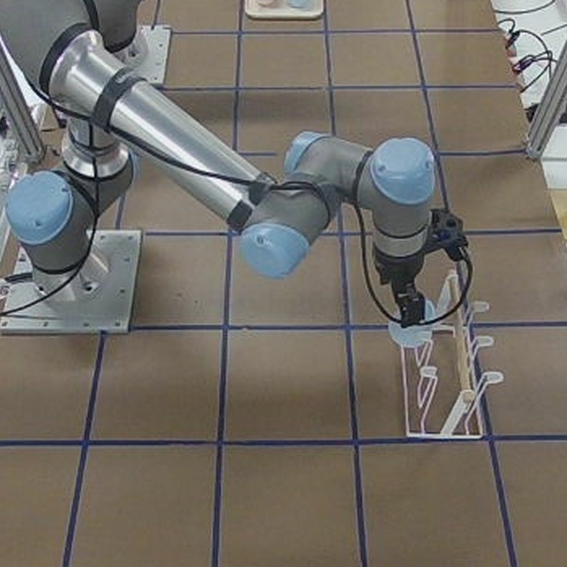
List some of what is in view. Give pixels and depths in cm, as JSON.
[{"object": "white wire cup rack", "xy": [442, 384], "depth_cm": 110.7}]
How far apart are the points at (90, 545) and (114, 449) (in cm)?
16.5
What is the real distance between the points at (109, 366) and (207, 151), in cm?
55.9
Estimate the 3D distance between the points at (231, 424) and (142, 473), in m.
0.175
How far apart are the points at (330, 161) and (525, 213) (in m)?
0.731
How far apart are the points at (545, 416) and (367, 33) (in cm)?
116.4
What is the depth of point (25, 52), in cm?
68.1
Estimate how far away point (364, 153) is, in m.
0.759
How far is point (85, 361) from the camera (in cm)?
114.4
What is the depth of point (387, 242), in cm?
82.3
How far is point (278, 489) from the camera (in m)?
1.018
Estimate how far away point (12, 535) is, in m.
0.981
